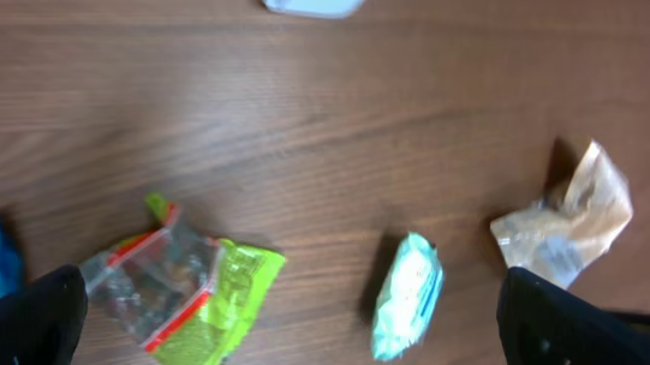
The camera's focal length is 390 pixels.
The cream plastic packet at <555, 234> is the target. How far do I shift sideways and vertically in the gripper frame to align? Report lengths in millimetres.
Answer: Right 289 millimetres, down 193 millimetres
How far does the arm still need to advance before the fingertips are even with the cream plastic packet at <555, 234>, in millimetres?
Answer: 263 millimetres
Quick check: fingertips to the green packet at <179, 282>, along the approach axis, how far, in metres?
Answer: 0.162 metres
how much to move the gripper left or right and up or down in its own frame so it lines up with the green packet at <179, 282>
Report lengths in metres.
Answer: Left 0.085 metres, down 0.161 metres
